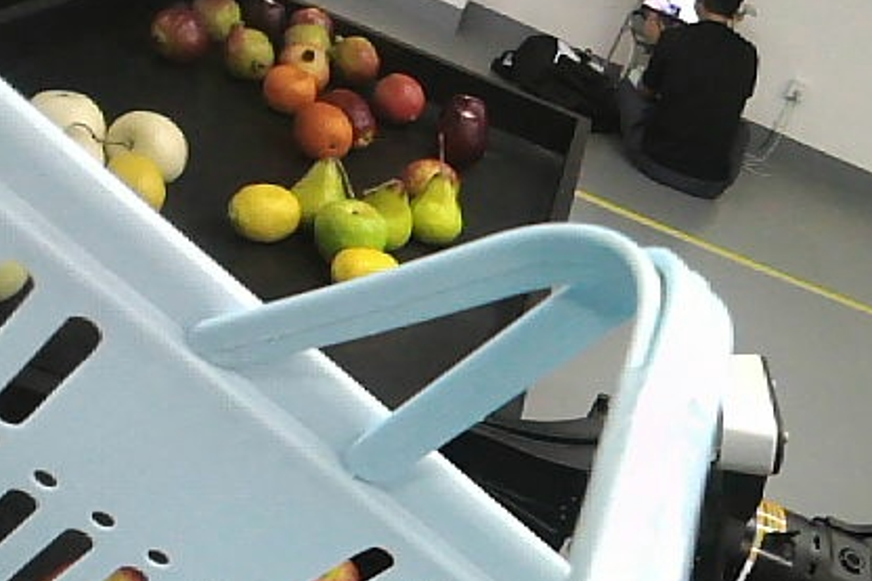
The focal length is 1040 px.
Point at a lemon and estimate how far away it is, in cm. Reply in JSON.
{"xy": [263, 210], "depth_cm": 114.8}
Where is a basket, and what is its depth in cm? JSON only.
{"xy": [147, 420], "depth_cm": 24.5}
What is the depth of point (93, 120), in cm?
110.4
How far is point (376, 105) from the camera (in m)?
1.517
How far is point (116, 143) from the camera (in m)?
1.081
